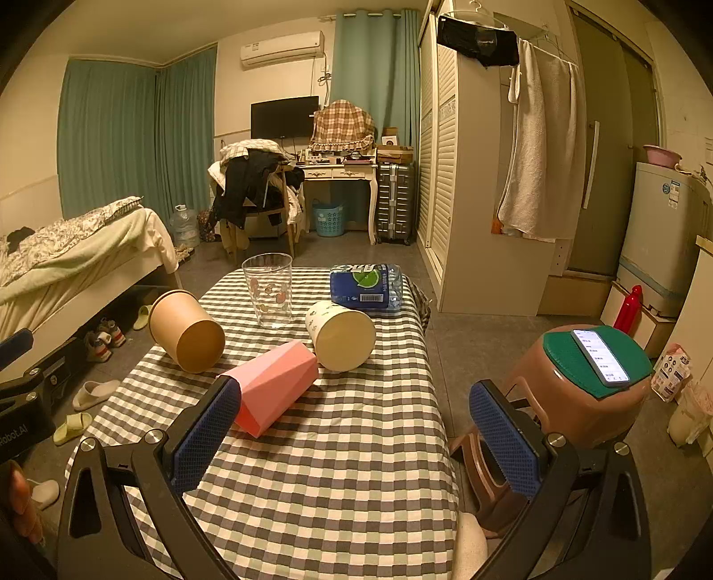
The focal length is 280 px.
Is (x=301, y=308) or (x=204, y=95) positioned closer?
(x=301, y=308)

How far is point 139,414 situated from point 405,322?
0.37 meters

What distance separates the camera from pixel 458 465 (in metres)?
0.64

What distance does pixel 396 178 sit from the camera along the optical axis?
2072 mm

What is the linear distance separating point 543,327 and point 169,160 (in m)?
4.09

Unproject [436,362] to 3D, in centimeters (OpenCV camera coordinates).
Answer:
(32.3, 25.4, 105.4)

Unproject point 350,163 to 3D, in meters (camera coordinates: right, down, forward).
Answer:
(-0.054, -1.120, 2.064)

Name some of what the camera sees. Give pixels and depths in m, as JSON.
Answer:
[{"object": "checked-cloth table", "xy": [338, 446], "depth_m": 0.216}, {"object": "tipped white leaf-print paper cup", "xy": [340, 335], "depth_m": 0.285}]

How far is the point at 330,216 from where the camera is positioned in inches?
95.71

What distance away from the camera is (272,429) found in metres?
0.23

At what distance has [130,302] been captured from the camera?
1.36 m

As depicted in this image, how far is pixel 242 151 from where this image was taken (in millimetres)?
1382

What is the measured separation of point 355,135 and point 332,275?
2275 millimetres

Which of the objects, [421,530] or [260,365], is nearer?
[421,530]

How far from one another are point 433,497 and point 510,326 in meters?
1.32

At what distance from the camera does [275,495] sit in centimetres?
17.0

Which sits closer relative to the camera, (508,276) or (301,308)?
(301,308)

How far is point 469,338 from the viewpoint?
1187mm
